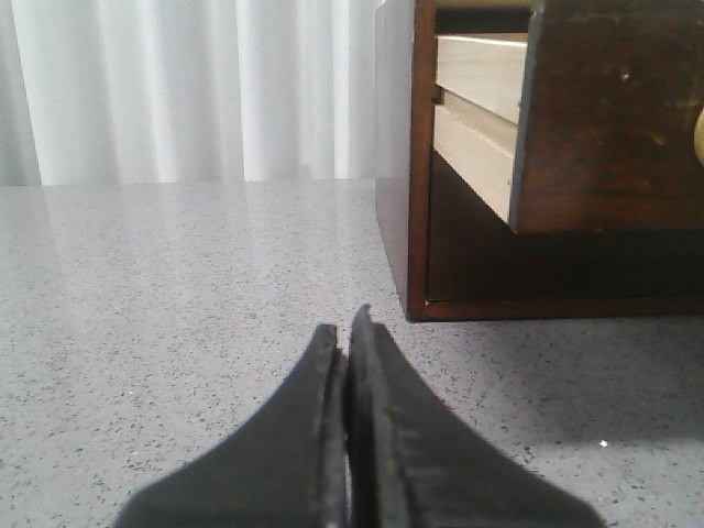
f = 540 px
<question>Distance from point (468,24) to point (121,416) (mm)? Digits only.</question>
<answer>272</answer>
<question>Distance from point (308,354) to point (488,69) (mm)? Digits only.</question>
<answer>155</answer>
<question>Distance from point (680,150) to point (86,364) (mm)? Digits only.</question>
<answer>310</answer>
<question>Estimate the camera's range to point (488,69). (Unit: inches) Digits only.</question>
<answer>8.3</answer>
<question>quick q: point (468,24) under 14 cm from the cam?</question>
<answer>no</answer>
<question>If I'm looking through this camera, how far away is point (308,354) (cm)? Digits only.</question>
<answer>10.0</answer>
